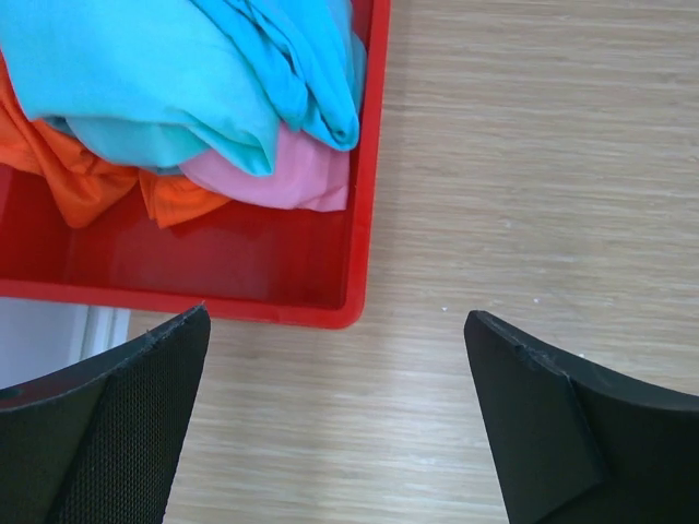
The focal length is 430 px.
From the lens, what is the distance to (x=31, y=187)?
342 millimetres

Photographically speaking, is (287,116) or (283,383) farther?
(283,383)

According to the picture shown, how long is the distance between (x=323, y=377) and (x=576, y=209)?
10.75 inches

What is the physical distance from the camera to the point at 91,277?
387 mm

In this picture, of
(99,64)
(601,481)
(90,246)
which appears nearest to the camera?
(601,481)

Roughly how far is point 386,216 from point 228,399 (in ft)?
0.697

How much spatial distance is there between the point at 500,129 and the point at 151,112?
0.304m

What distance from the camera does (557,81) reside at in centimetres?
41.0

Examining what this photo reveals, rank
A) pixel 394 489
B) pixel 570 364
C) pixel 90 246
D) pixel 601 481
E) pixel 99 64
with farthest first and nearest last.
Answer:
pixel 90 246
pixel 394 489
pixel 99 64
pixel 570 364
pixel 601 481

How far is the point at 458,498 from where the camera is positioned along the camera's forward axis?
0.351 metres

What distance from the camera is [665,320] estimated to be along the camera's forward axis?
14.54 inches

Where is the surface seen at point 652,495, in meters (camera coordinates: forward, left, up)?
(0.065, -0.046, -0.035)

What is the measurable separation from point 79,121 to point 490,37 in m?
0.370

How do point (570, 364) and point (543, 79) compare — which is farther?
point (543, 79)

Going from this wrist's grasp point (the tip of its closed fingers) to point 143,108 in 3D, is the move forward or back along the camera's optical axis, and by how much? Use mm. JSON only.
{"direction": "forward", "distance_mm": 100}

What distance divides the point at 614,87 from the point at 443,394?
332 mm

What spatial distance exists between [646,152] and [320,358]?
1.165 feet

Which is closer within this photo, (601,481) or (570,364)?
(601,481)

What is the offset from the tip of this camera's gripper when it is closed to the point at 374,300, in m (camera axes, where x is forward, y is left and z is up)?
(0.231, -0.024, -0.014)

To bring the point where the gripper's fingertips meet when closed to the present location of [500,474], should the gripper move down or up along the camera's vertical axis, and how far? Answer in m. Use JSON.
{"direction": "down", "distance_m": 0.042}

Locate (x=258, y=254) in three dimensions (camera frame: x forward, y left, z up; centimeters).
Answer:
(38.9, 8.3, 0.9)

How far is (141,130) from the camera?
0.261 m

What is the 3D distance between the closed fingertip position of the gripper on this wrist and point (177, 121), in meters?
0.180

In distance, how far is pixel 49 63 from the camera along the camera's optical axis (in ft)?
0.846

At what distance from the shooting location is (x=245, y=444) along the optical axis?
0.363 metres

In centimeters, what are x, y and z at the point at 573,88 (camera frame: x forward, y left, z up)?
(40.8, -21.5, 16.9)

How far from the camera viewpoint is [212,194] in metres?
0.374
